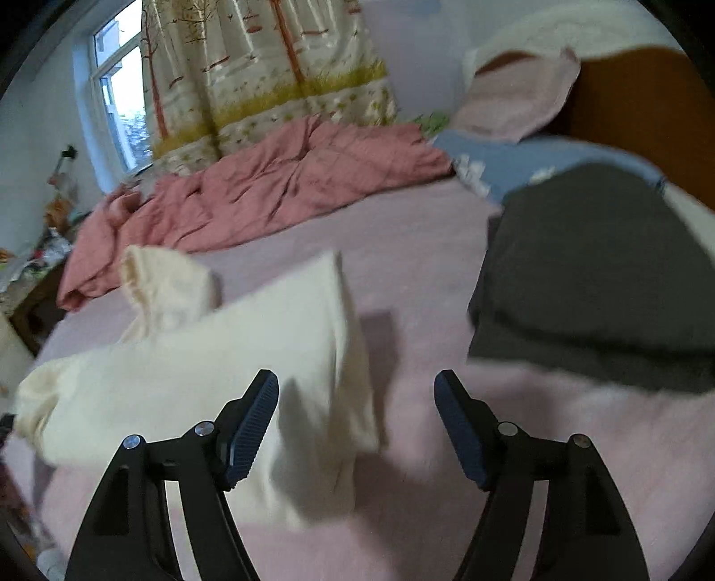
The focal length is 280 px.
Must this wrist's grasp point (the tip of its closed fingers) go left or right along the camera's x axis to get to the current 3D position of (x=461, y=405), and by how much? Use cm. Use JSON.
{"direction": "right", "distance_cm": 3.5}

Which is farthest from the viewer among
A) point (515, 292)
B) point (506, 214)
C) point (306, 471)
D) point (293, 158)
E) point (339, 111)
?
point (339, 111)

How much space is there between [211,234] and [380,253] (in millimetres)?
427

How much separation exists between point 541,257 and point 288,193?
52.5 cm

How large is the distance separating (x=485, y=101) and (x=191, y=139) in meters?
1.196

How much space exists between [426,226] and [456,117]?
58.1cm

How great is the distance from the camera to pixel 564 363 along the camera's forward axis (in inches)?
6.14

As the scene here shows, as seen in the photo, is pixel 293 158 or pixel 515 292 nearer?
pixel 515 292

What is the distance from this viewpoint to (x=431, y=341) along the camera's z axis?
23.5 cm

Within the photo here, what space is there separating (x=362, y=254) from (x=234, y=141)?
107.4cm

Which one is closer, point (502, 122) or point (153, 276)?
point (153, 276)

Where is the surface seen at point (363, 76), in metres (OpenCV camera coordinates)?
(0.033, -0.989, 0.905)

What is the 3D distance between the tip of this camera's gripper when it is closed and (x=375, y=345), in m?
0.119

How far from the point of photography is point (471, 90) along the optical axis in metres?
0.795

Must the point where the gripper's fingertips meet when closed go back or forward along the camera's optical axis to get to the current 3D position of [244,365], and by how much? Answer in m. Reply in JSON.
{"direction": "forward", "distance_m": 0.045}

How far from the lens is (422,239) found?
0.382 metres

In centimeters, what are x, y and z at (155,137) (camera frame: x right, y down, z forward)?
(-97.9, -79.8, 88.2)

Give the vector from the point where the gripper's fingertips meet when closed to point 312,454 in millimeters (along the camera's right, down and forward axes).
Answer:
(-25, 46, 1)

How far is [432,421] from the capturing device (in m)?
0.172

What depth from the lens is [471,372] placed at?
196mm

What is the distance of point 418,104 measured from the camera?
1036 mm

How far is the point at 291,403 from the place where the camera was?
0.145 metres

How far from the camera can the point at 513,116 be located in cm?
47.0

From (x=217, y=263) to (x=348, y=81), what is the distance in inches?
38.49

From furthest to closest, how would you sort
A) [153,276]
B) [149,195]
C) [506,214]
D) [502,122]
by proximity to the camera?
[149,195] → [502,122] → [153,276] → [506,214]

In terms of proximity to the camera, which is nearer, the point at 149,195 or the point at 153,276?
the point at 153,276

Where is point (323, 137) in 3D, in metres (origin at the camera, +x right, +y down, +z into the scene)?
(-0.098, -0.494, 0.715)
